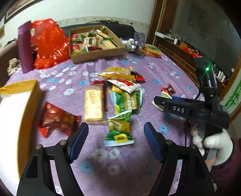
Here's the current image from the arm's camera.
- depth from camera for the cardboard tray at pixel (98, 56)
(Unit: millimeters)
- Around 292 millimeters.
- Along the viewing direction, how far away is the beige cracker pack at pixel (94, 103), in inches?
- Close to 6.7 inches.
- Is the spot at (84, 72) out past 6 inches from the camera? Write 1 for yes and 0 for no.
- 1
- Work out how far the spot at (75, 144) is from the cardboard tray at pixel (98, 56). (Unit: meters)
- Just about 0.291 meters.
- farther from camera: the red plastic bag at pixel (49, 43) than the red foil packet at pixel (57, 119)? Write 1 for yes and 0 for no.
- 1
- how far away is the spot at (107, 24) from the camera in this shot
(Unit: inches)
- About 44.2 inches.
